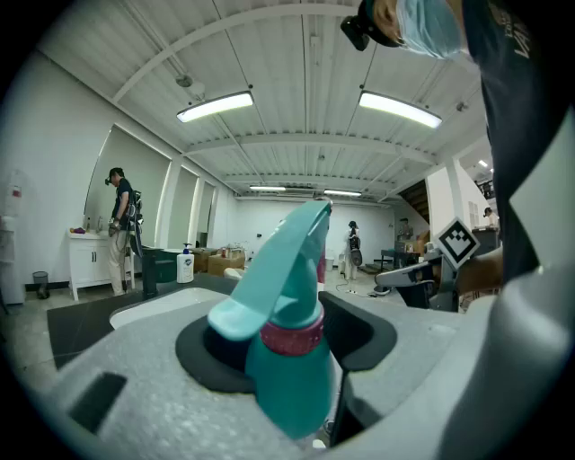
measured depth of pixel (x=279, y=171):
375.4 cm
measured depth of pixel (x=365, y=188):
376.6 cm
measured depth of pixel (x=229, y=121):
193.4 cm
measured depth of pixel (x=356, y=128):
188.9 cm
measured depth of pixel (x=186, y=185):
295.8 cm
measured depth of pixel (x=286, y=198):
488.5 cm
